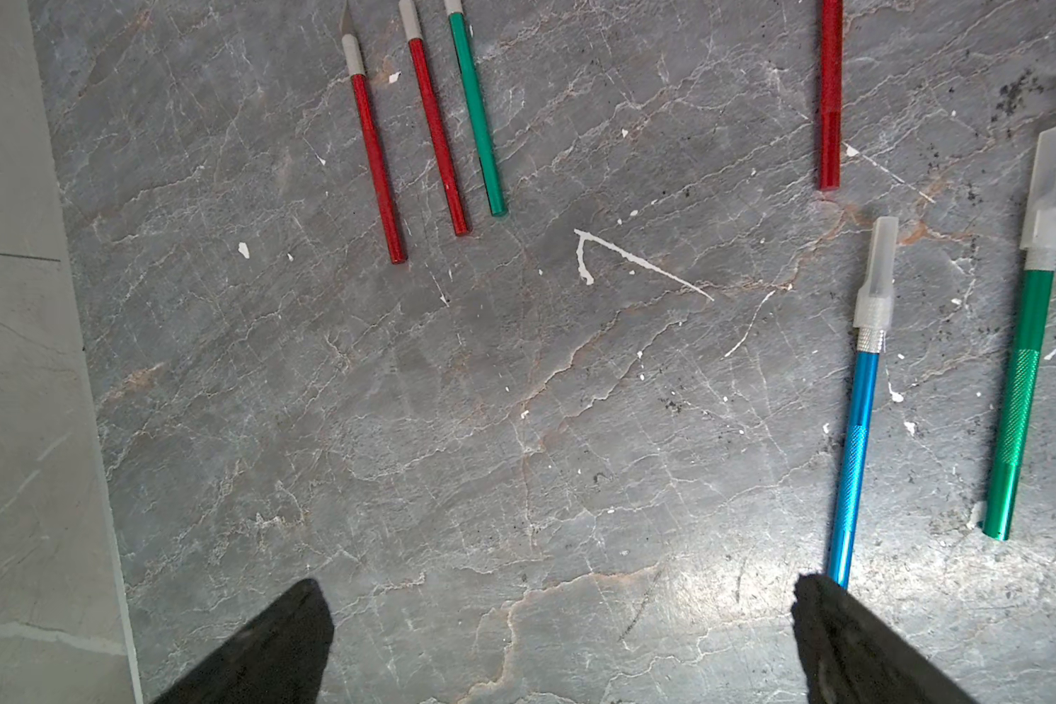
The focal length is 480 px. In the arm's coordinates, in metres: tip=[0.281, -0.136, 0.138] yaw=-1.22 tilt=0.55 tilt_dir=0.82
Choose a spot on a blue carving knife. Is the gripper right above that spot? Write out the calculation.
Blue carving knife: at (856, 437)
Going straight down, the gripper lands at: (637, 466)
Offset right in the image ≈ 0.087 m
Offset up in the image ≈ 0.016 m
Image right, in the arm's axes = (cos(yaw), sin(yaw)) = (cos(-1.22), sin(-1.22)) = (0.344, -0.939)
Image up, in the arm's axes = (-sin(yaw), cos(yaw)) = (0.939, 0.344)
Move = offset right * image right + offset up * image up = 0.087 * (0.344, -0.939) + 0.016 * (0.939, 0.344) = (0.045, -0.076) m
Target = tip + move = (0.281, -0.136) + (0.045, -0.076) = (0.326, -0.212) m
Distance to move = sqrt(0.045^2 + (-0.076)^2) = 0.088 m
Lined up (within 0.02 m)? 0.088 >= 0.02, so no
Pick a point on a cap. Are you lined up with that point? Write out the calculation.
Cap: at (877, 271)
Going straight down, the gripper lands at: (637, 466)
Offset right in the image ≈ 0.093 m
Offset up in the image ≈ 0.077 m
Image right, in the arm's axes = (cos(yaw), sin(yaw)) = (cos(-1.22), sin(-1.22)) = (0.344, -0.939)
Image up, in the arm's axes = (-sin(yaw), cos(yaw)) = (0.939, 0.344)
Move = offset right * image right + offset up * image up = 0.093 * (0.344, -0.939) + 0.077 * (0.939, 0.344) = (0.104, -0.061) m
Target = tip + move = (0.281, -0.136) + (0.104, -0.061) = (0.385, -0.197) m
Distance to move = sqrt(0.104^2 + (-0.061)^2) = 0.121 m
Lined up (within 0.02 m)? 0.121 >= 0.02, so no
